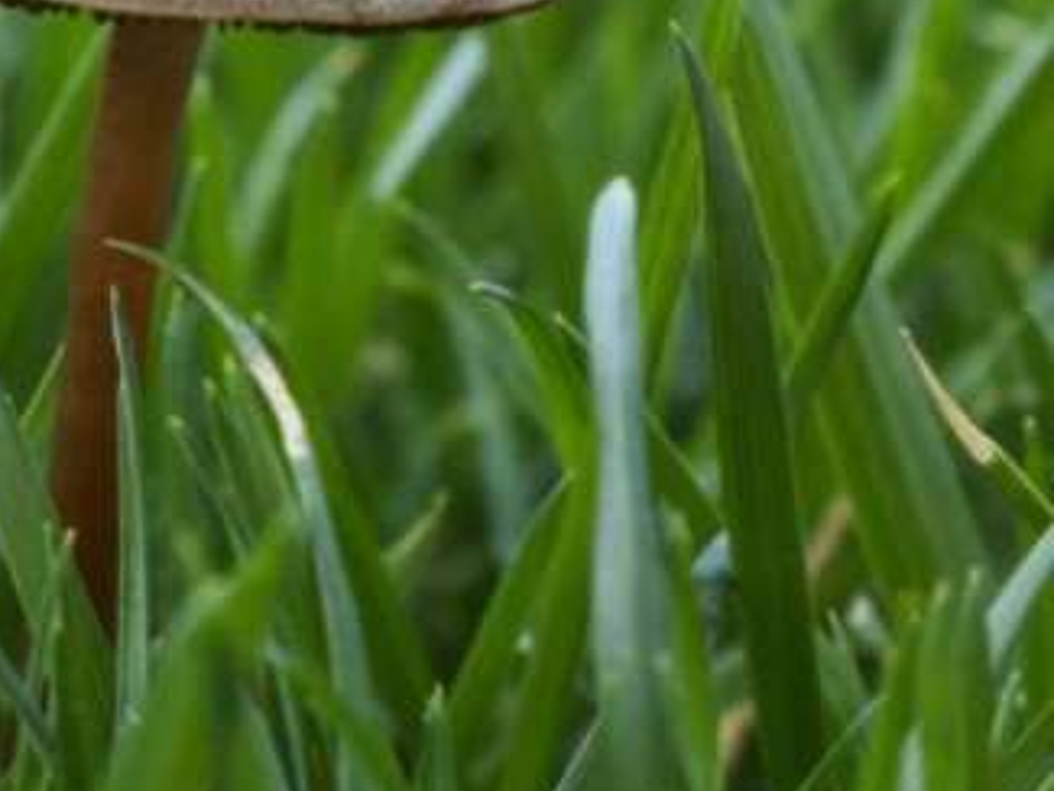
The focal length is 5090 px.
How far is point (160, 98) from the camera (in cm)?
20.7
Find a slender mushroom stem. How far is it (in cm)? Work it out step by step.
Pixel: (118, 273)
Edges: (105, 624), (150, 21)
Size in pixels = √((150 − 105)² + (624 − 21)²) = 605 px
Actual size ≈ 2.5 cm
Distance = focal length × actual size ÷ size in pixels = 5090 × 2.5 ÷ 605 = 21.0 cm
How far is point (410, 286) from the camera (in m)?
0.260
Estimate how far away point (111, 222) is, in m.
0.208
